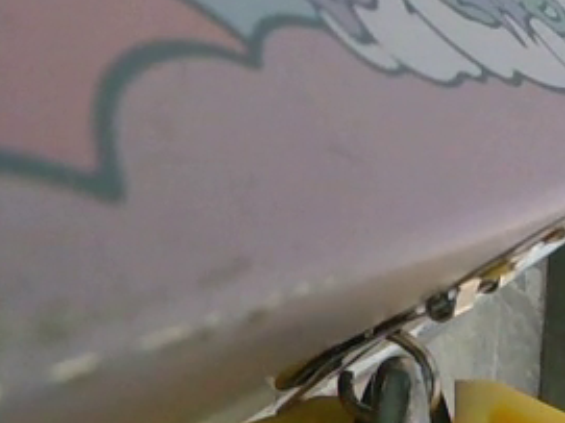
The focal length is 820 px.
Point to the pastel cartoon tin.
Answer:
(126,48)

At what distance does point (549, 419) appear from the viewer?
0.081m

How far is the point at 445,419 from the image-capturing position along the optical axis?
8.2 centimetres

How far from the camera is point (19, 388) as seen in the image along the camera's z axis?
3.9 cm

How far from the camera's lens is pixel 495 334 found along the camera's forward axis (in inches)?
16.21

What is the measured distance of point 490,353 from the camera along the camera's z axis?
1.352ft

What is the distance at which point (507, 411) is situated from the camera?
82mm
